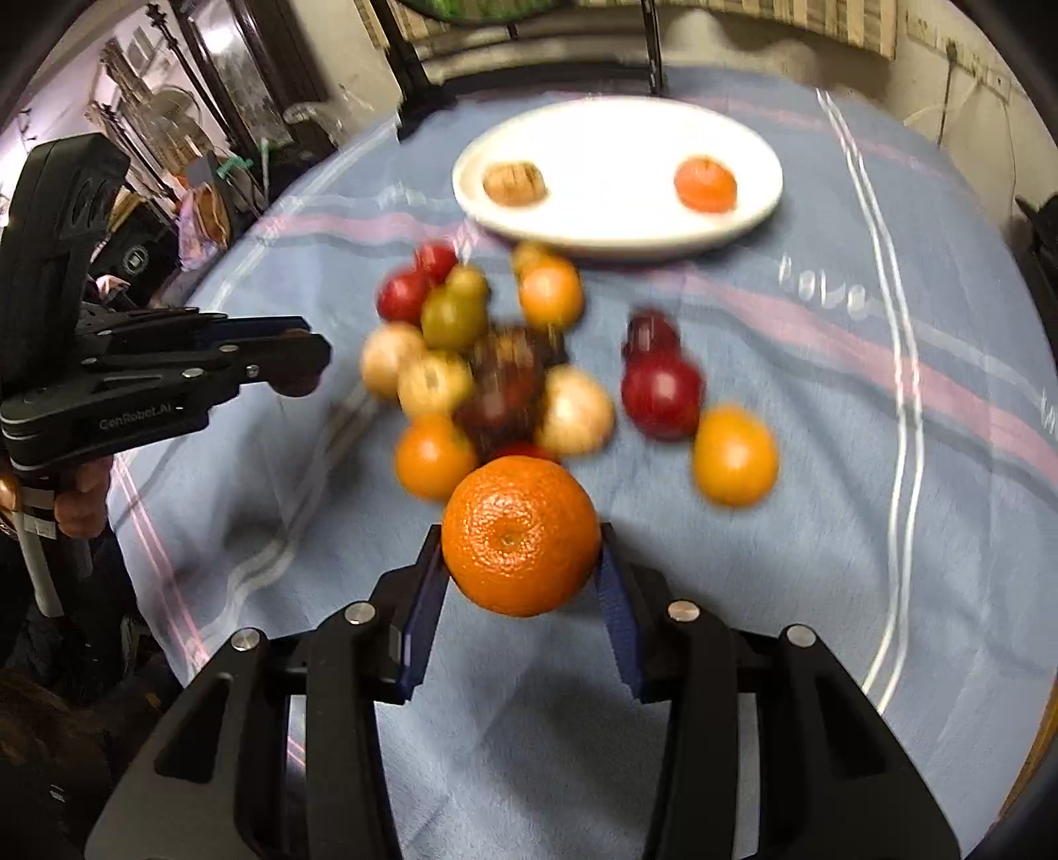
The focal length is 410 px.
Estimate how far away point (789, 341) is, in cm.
18.1
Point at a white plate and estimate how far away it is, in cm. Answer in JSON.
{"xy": [608, 159], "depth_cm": 28.7}
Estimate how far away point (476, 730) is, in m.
0.136
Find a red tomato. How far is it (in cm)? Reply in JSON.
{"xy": [402, 297], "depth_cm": 22.4}
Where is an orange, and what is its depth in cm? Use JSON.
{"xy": [520, 526], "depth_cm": 9.8}
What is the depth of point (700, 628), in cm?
6.9
